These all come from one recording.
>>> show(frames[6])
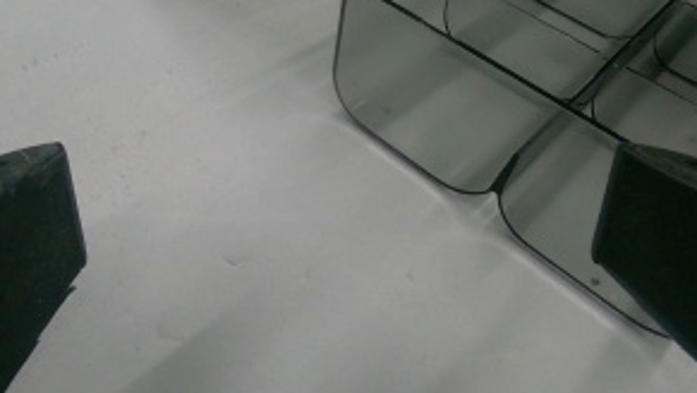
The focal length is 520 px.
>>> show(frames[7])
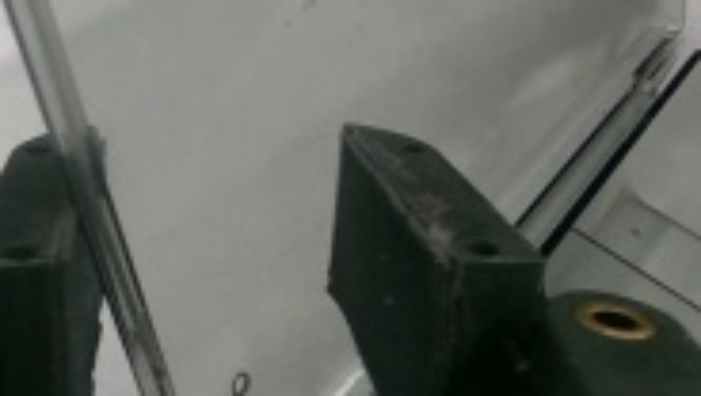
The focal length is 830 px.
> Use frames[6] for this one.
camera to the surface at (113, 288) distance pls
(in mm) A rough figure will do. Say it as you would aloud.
One hundred nineteen millimetres
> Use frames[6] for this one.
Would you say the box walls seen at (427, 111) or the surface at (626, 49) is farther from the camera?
The surface at (626, 49)
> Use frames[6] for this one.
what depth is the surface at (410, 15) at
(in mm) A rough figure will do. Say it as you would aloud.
One hundred twenty-nine millimetres
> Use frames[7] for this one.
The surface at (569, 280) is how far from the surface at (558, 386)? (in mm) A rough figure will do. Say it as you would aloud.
One hundred fifty-five millimetres
